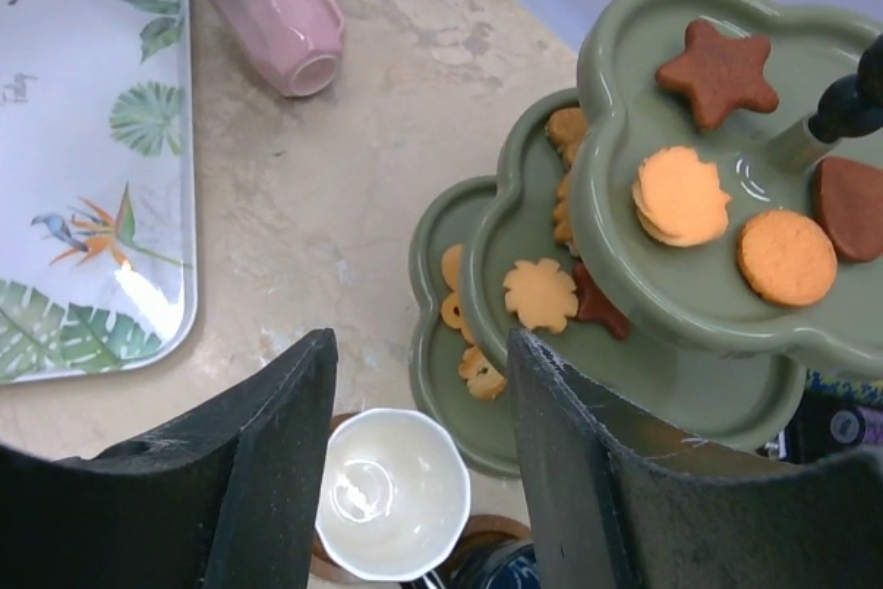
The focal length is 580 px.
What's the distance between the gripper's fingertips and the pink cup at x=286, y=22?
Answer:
around 379 mm
